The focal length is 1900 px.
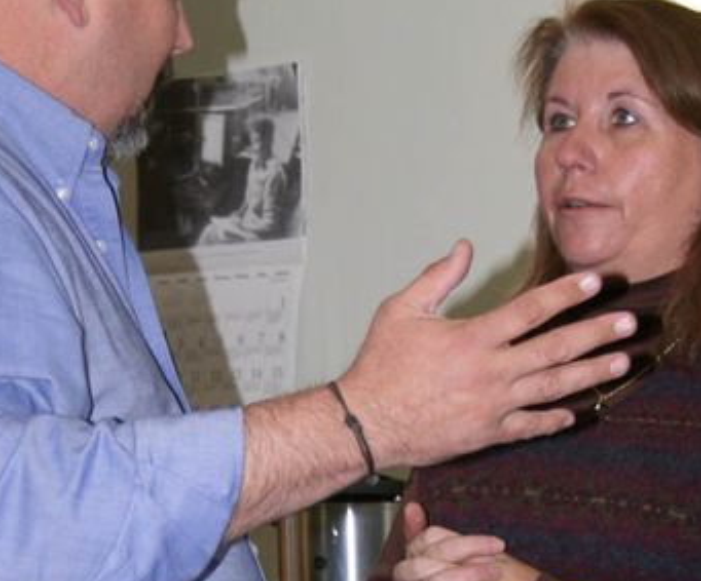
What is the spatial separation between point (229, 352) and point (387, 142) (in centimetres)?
50

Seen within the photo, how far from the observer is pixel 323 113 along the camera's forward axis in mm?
3158

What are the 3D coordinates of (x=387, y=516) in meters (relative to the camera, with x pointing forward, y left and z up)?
(2.79, -0.05, -0.33)

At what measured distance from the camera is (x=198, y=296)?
335 cm

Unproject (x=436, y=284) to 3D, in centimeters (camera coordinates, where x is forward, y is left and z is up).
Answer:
(131, -6, 0)

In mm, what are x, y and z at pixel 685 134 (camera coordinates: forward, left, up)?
(1914, -337, 157)

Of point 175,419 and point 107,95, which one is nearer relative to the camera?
point 175,419

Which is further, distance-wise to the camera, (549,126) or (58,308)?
(549,126)

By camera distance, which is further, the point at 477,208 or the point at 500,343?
the point at 477,208

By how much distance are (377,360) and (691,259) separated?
68cm

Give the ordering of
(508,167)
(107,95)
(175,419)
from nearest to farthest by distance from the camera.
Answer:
(175,419), (107,95), (508,167)

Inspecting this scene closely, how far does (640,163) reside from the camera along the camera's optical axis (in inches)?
74.6

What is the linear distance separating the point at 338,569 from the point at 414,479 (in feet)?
2.90

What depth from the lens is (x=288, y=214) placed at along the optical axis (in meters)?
3.21

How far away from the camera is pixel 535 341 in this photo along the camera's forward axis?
129 cm

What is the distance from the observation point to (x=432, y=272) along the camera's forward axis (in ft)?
4.33

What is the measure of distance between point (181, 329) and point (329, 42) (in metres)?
0.59

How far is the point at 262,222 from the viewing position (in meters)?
3.25

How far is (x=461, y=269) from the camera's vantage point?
132 centimetres

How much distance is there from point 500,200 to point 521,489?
1.05 metres

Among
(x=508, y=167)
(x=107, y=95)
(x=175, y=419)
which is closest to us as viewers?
(x=175, y=419)

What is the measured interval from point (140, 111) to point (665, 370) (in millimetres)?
558

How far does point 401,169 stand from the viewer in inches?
118
